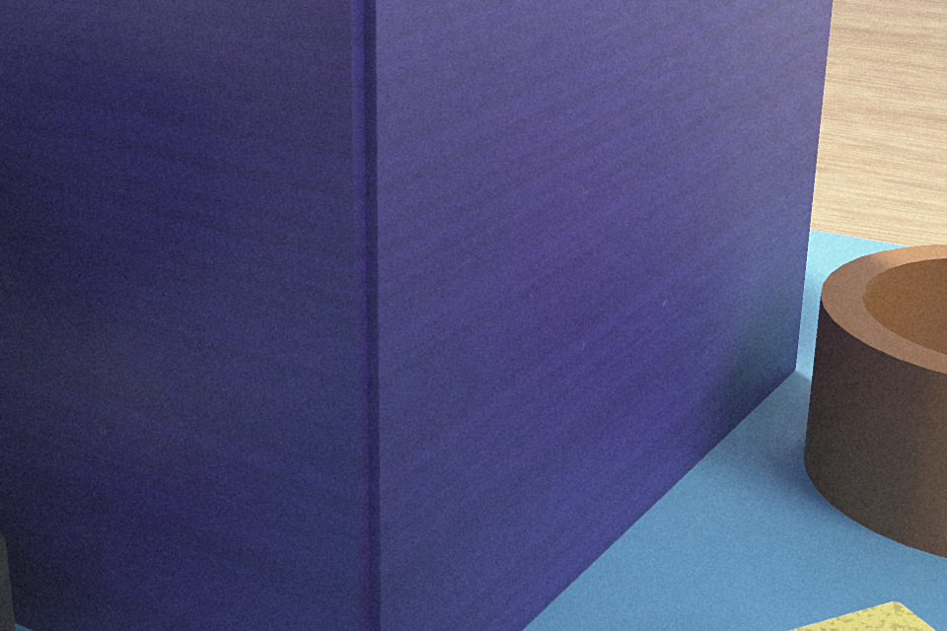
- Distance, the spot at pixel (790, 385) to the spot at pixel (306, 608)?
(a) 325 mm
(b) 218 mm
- (b)
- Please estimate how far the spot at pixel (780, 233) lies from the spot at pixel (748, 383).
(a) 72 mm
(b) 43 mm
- (b)
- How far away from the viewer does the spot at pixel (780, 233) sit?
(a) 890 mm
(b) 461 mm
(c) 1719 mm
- (b)
